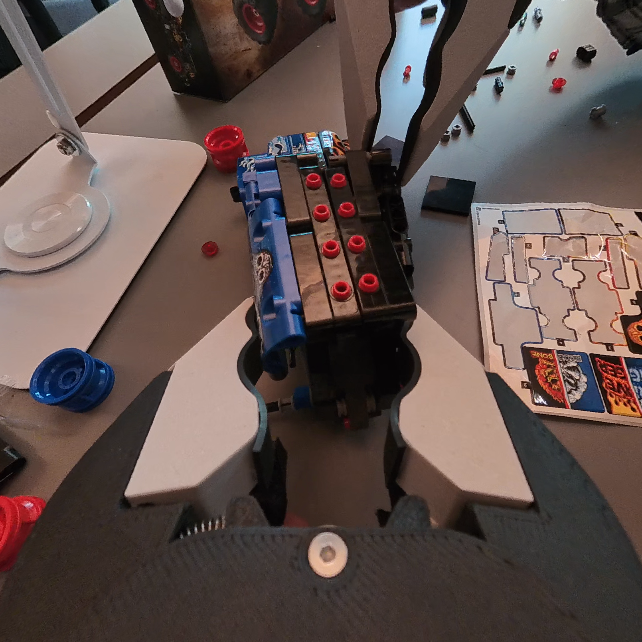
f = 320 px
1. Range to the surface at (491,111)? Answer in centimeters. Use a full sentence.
Along the camera's viewing axis, the surface at (491,111) is 27.0 centimeters out.
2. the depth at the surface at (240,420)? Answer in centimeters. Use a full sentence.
The surface at (240,420) is at a depth of 7.6 centimeters.
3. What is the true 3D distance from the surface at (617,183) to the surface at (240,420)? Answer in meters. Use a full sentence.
Taking depth into account, the surface at (617,183) and the surface at (240,420) are 0.289 meters apart.
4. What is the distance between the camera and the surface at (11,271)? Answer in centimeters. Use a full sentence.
From the lens, the surface at (11,271) is about 23.6 centimeters away.
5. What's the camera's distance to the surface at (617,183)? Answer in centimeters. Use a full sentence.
Relative to the camera, the surface at (617,183) sits at a depth of 21.8 centimeters.
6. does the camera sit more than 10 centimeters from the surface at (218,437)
no
